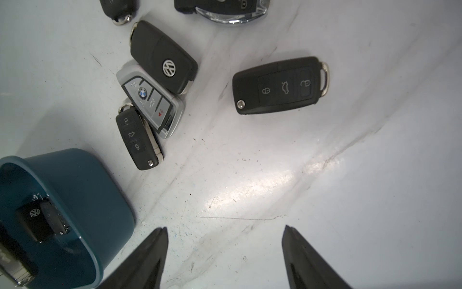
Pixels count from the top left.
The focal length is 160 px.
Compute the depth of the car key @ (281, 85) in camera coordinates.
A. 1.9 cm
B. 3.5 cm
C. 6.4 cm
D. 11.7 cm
D
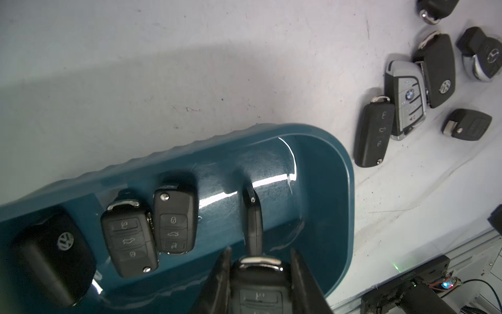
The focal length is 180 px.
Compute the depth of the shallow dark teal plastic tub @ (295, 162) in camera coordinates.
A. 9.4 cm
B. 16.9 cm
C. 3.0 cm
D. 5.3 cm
B
